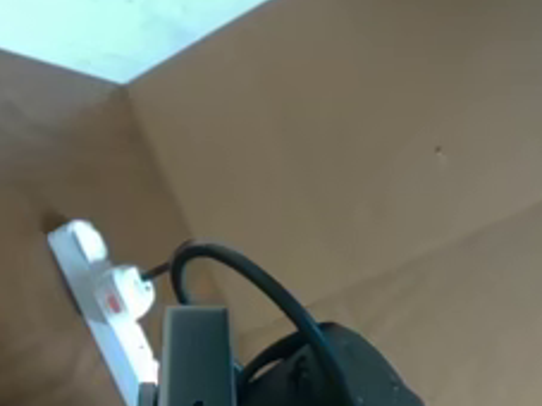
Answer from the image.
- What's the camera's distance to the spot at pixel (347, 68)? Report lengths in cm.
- 109.1 centimeters
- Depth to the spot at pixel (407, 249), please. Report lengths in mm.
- 1080 millimeters
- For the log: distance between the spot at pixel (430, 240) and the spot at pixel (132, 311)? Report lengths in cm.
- 51.1 centimeters
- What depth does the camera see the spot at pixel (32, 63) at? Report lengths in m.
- 0.883 meters
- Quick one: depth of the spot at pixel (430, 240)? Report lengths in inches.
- 42.3 inches
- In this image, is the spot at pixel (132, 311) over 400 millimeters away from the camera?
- yes
